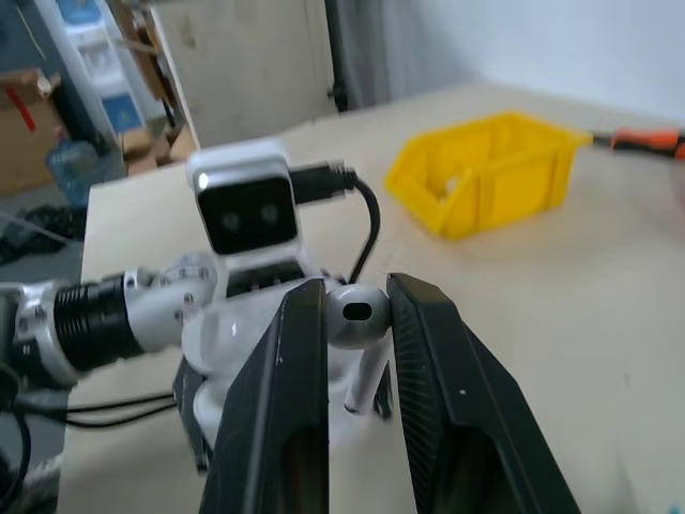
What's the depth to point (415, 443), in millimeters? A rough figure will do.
Roughly 72 mm
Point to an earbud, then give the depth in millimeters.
(356, 312), 98 mm
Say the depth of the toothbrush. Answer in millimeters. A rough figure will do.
Can't see any toothbrush
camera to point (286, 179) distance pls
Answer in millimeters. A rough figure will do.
Roughly 184 mm
